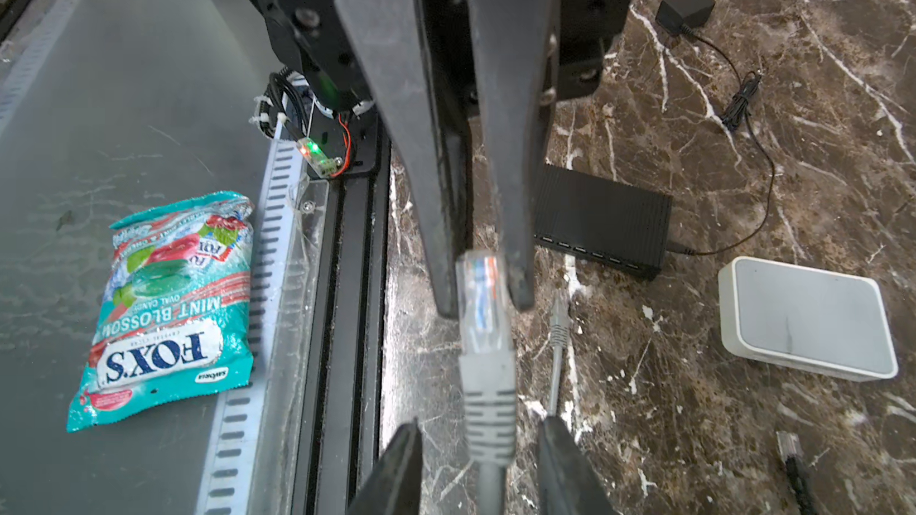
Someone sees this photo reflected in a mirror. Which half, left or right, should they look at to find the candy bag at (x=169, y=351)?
Right

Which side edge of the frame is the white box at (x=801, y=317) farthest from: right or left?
Left

